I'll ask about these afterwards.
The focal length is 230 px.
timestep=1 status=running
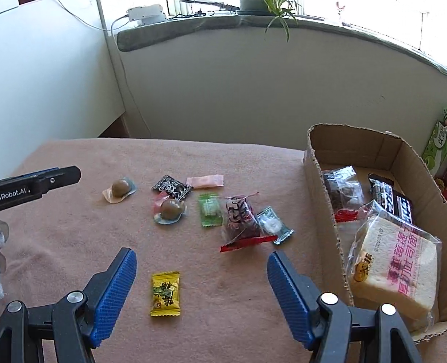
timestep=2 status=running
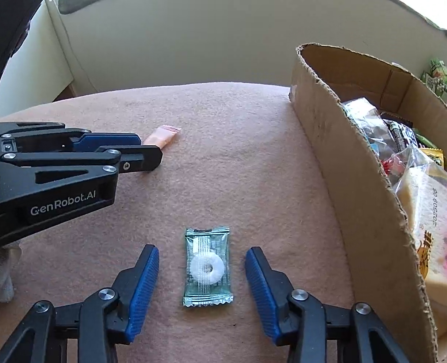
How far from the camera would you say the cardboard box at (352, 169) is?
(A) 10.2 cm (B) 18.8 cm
(A) 10.2 cm
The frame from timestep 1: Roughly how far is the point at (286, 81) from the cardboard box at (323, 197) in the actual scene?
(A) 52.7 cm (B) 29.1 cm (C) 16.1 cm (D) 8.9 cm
(A) 52.7 cm
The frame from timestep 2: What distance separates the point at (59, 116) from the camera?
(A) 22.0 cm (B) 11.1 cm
(A) 22.0 cm
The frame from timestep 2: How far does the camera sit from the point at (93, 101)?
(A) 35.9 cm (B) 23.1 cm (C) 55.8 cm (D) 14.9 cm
(B) 23.1 cm
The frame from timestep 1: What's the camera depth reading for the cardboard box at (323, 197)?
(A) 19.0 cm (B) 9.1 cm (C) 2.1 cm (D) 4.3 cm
(A) 19.0 cm
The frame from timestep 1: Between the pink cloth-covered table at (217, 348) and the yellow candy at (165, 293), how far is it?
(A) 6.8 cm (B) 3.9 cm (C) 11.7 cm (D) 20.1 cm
(A) 6.8 cm
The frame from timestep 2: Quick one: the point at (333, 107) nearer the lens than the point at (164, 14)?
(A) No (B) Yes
(B) Yes
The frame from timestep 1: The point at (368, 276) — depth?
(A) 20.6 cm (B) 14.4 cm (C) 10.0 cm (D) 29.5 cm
(B) 14.4 cm
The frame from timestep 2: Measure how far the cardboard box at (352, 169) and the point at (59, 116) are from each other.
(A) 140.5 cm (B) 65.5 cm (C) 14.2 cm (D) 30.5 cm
(D) 30.5 cm
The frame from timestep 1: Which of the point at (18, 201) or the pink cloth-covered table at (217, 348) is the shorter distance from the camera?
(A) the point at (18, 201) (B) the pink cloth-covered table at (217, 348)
(A) the point at (18, 201)
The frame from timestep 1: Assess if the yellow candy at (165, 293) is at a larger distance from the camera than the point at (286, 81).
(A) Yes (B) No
(B) No
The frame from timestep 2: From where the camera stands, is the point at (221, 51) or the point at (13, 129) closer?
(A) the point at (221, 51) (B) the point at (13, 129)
(B) the point at (13, 129)
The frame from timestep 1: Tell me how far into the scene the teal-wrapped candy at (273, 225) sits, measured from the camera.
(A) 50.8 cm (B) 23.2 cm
(B) 23.2 cm
